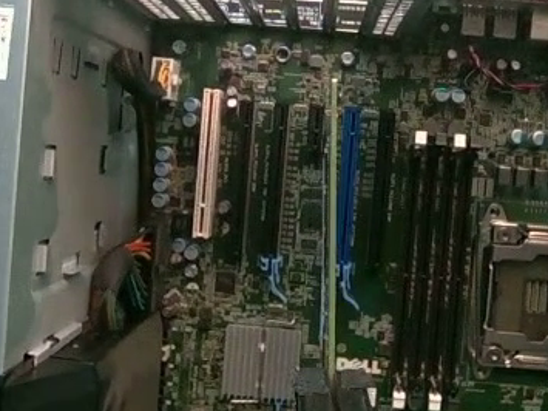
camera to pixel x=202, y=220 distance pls 35.3 cm
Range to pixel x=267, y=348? 36.2 cm
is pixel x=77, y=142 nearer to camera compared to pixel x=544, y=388 yes
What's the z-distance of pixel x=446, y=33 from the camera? 34.3 cm
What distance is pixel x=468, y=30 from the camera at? 33.0 cm
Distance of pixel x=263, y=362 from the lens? 36.3 cm
